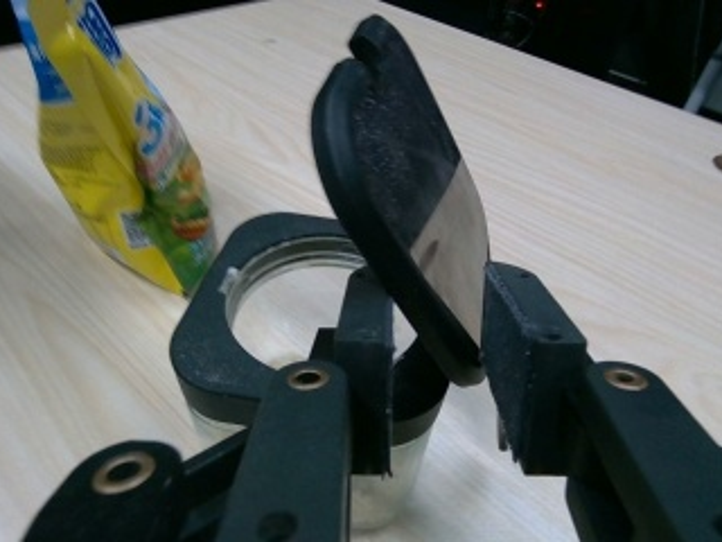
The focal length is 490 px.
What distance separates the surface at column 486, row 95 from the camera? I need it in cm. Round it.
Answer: roughly 45 cm
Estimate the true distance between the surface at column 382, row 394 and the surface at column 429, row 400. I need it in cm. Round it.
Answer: roughly 4 cm
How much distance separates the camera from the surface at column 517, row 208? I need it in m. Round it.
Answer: roughly 0.32 m
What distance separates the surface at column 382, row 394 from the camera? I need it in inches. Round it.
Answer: roughly 3 in
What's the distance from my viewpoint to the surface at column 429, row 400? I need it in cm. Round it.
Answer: roughly 11 cm
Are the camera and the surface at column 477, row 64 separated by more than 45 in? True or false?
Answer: false
